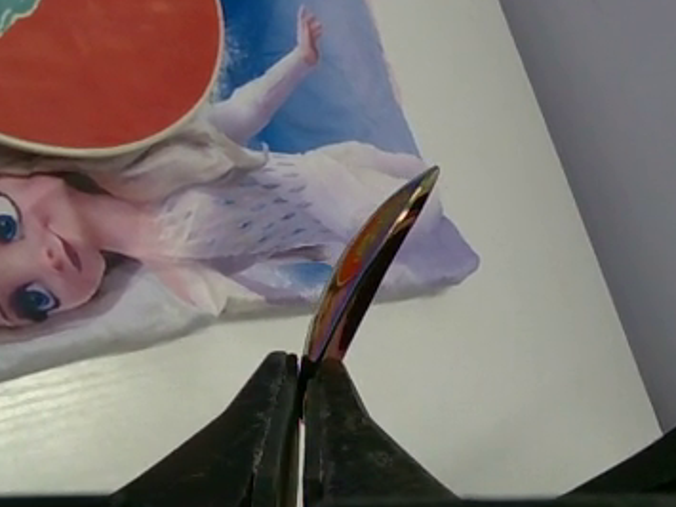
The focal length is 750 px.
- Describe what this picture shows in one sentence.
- A gripper holds a shiny, multicoloured spoon over a white surface, where a round red object rests on a cloth-like item printed with a cartoon woman in a pale dress.
- Could you estimate how far the iridescent purple-blue spoon at pixel [370, 258] is from the camera? Answer in a sentence.
- The iridescent purple-blue spoon at pixel [370, 258] has a depth from the camera of 12.8 cm.
- Give me the depth of the spot at [478, 302]. Answer in a sentence.
- Relative to the camera, the spot at [478, 302] sits at a depth of 53.6 cm.
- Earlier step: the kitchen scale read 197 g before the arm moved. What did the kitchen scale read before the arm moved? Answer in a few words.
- 197 g
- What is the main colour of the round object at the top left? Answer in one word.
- Red
- Does the spot at [585, 235] lie farther from the camera than the spot at [465, 307]?
- Yes.
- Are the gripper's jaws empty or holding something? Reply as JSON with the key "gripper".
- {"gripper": "holding something"}
- Depth to the spot at [408, 201], please. Answer in a sentence.
- As far as I can tell, the spot at [408, 201] is 13.3 cm from the camera.
